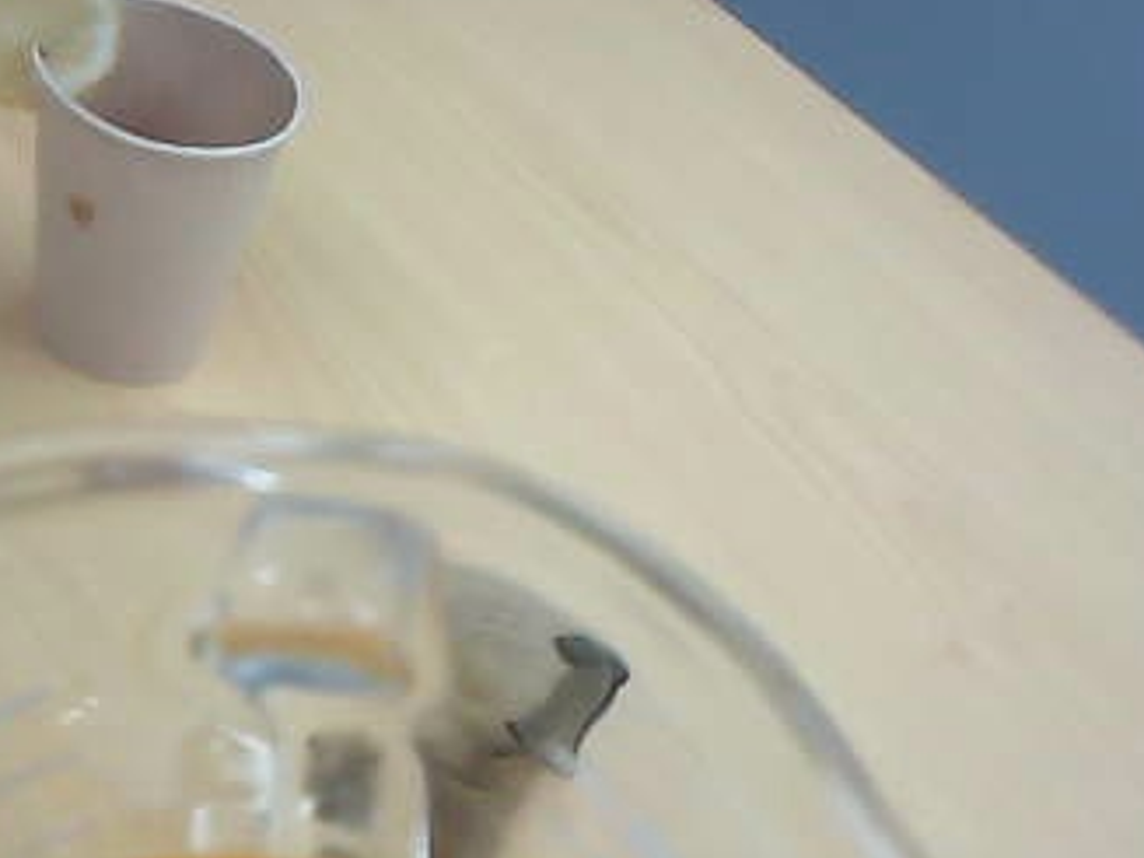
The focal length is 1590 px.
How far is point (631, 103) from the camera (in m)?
0.689
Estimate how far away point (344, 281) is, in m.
0.544
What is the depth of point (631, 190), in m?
0.641
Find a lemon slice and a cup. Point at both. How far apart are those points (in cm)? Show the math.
Lemon slice: at (22, 5), depth ≈ 40.9 cm
Cup: at (152, 169), depth ≈ 41.1 cm
Offset in the image plane ≈ 5.3 cm
Depth offset = 41.1 - 40.9 = 0.2 cm
Total distance = sqrt(offset in the image plane^2 + depth offset^2) = sqrt(5.3^2 + 0.2^2) = 5.3 cm
